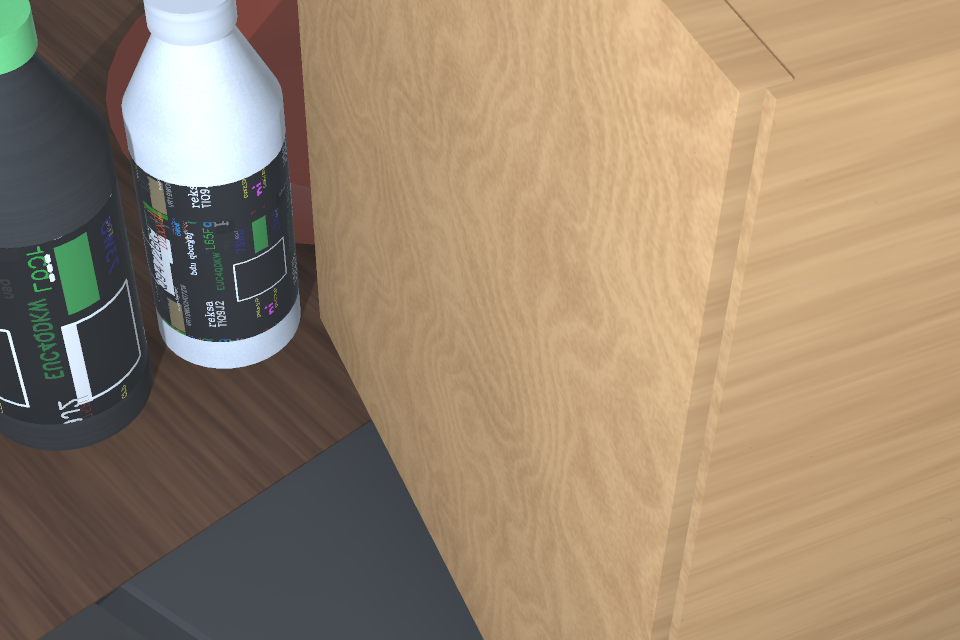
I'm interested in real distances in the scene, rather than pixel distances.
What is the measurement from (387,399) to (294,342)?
2.91 inches

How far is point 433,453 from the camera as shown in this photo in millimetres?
565

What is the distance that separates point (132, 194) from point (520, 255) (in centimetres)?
33.7

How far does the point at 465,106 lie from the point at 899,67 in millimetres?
154

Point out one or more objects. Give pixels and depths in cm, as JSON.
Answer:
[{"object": "bottle", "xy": [212, 186], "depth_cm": 58.7}]

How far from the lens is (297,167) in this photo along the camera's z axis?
0.729m

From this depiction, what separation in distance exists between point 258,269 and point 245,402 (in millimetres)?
54

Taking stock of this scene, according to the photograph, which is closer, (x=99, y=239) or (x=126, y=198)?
(x=99, y=239)

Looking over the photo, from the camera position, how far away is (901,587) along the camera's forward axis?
0.445 meters

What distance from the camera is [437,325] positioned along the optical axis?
51.6 centimetres

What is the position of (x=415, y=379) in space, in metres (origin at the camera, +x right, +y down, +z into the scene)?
(-0.021, 0.020, 0.559)

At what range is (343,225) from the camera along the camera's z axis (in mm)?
593

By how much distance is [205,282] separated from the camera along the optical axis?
2.035 feet

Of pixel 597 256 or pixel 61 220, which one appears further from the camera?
pixel 61 220

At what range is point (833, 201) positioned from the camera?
0.319 m

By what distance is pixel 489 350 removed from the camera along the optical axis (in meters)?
0.473

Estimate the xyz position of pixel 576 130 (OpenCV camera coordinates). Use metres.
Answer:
(0.021, -0.041, 0.367)

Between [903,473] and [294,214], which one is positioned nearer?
[903,473]
